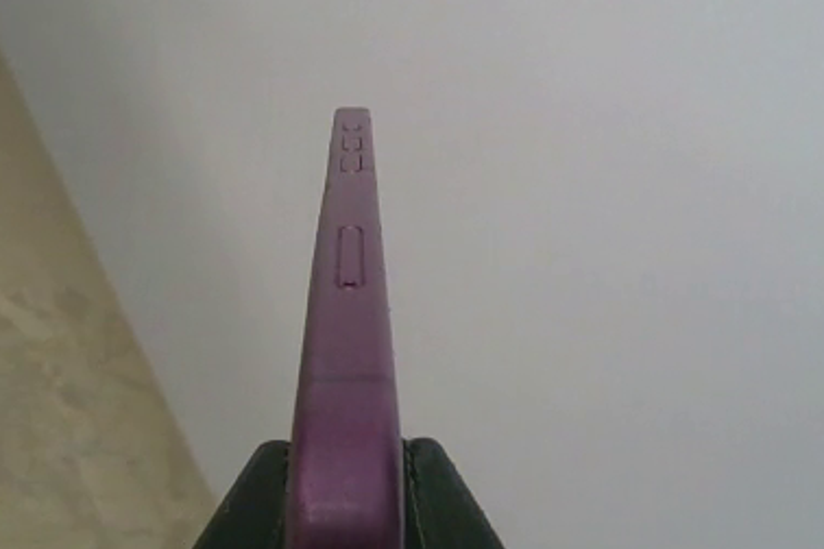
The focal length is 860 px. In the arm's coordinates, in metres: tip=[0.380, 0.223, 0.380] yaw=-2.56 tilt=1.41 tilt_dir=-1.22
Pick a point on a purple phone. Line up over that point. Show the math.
Purple phone: at (345, 517)
Spot straight below the gripper: left of the picture
Error right in the picture ≈ -0.018 m (measured in the arm's xy plane; from this camera angle, the point appears right of the landing spot)
Error up in the picture ≈ -0.015 m
Picture right, in the arm's axes = (cos(yaw), sin(yaw)) = (cos(-2.56), sin(-2.56)) = (-0.836, -0.549)
Picture up, in the arm's axes = (-sin(yaw), cos(yaw)) = (0.549, -0.836)
Move = error right × picture right + error up × picture up = -0.018 × (-0.836, -0.549) + (-0.015) × (0.549, -0.836) = (0.007, 0.022) m
Target = tip + move = (0.380, 0.223) + (0.007, 0.022) = (0.387, 0.245) m
Distance to move = √(0.007² + 0.022²) = 0.023 m
Already lined up (within 0.02 m)? 0.023 ≥ 0.02, so no
